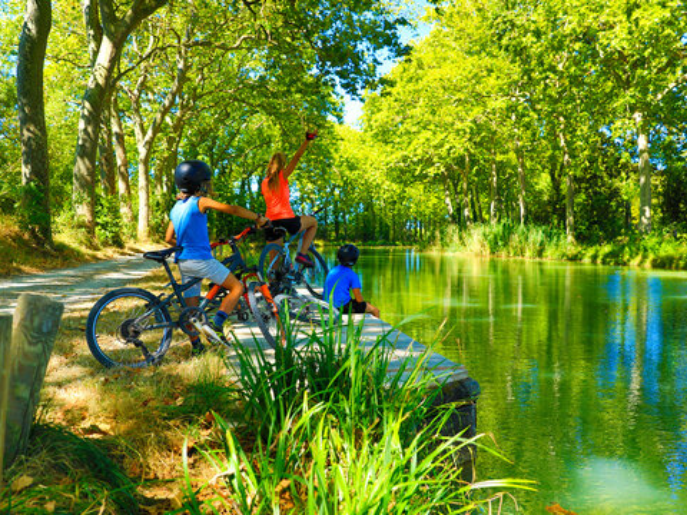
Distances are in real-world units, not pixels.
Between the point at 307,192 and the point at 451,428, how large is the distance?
49.4 m

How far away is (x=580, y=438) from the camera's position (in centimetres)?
440

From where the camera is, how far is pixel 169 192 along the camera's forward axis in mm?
29066

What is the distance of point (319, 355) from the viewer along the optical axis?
129 inches

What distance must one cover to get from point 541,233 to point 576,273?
931 centimetres

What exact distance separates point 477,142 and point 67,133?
84.9 ft

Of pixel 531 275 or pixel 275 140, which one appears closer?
pixel 531 275

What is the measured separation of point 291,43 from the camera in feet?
56.8

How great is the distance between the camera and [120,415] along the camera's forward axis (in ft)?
10.5

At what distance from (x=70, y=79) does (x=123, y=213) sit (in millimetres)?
7908

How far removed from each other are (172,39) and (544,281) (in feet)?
58.2

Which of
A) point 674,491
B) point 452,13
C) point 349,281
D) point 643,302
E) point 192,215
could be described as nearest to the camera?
point 674,491

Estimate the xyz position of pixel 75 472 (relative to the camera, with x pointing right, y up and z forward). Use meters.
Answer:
(-1.13, -0.91, 2.40)

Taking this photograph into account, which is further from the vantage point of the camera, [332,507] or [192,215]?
[192,215]

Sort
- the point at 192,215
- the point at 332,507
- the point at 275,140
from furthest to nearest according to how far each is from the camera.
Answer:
the point at 275,140
the point at 192,215
the point at 332,507

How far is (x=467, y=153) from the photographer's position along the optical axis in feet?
112

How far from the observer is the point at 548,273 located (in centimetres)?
1929

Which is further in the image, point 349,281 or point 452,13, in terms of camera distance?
point 452,13

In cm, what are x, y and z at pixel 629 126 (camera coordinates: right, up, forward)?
(1041, 477, 2027)

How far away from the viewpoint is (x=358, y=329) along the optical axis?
3.01 meters

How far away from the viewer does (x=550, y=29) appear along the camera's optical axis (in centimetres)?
1968

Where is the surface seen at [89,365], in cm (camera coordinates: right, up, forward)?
(-196, -84, 439)

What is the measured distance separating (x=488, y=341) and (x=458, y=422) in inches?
164
